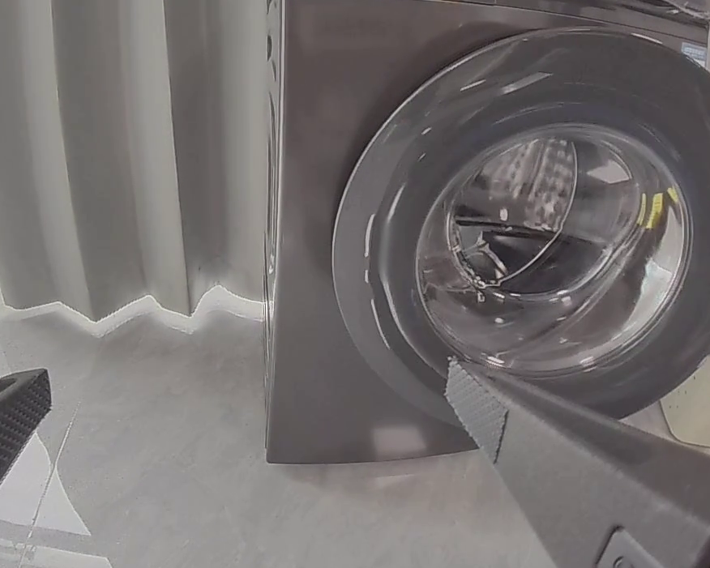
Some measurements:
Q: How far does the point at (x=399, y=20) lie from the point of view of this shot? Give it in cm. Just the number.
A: 35.4
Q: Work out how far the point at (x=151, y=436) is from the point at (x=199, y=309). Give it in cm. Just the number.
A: 38.5
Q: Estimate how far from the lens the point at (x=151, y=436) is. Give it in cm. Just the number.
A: 71.9
